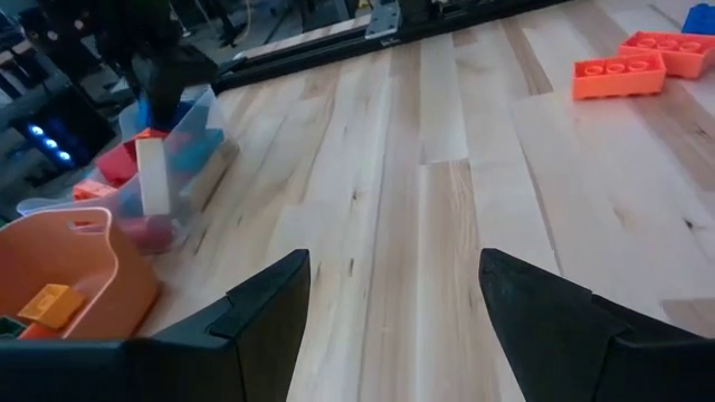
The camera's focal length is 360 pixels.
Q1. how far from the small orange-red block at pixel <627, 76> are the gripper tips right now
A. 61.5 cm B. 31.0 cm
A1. B. 31.0 cm

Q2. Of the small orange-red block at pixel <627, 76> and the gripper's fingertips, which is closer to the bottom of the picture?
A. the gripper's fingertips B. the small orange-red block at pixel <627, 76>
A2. A. the gripper's fingertips

